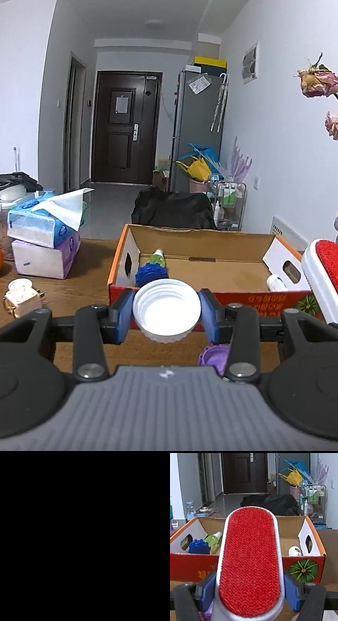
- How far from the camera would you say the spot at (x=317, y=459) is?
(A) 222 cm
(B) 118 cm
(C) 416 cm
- A
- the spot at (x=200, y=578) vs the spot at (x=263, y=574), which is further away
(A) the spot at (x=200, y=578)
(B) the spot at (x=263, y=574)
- A
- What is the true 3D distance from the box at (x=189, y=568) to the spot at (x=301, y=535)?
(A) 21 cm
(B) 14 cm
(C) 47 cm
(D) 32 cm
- D
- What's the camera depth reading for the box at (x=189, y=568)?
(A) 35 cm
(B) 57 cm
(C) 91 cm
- A
